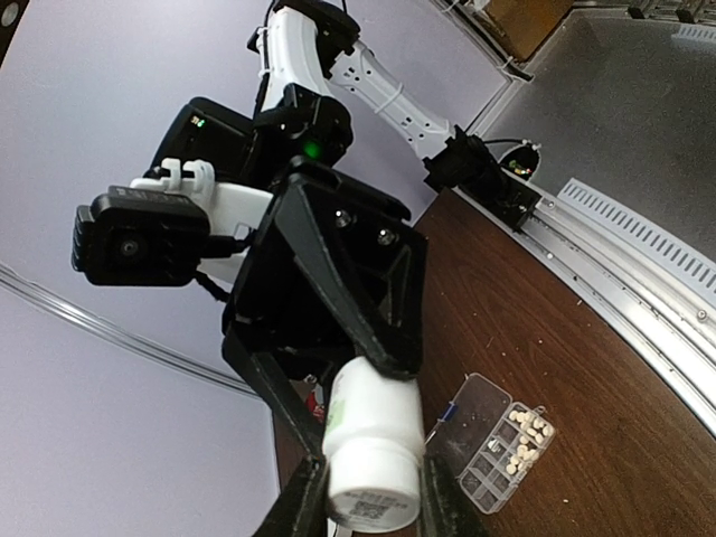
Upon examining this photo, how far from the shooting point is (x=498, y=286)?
1.719 feet

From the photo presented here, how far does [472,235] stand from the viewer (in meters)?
0.62

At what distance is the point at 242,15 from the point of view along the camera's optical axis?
53.5cm

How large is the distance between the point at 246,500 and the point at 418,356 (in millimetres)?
788

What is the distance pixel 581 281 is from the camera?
42.0 cm

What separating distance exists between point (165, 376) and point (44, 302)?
0.37 m

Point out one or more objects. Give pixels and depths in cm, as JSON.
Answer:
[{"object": "bottle", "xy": [373, 448], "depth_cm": 8.7}]

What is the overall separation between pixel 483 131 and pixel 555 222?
0.32 m

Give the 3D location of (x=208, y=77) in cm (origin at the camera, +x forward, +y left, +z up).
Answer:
(58.3, 29.4, 37.1)

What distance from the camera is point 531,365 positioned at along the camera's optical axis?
1.395 feet

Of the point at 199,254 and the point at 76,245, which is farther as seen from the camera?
the point at 199,254

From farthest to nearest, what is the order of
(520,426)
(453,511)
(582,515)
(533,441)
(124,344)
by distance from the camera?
(124,344) → (520,426) → (533,441) → (582,515) → (453,511)

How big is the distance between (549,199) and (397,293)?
461 millimetres

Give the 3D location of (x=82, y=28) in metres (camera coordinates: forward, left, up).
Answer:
(0.453, 0.535, 0.469)

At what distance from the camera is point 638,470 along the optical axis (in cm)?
26.6

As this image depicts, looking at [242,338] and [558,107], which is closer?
[242,338]

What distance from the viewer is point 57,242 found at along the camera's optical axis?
0.66m

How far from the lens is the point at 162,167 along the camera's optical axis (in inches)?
5.54
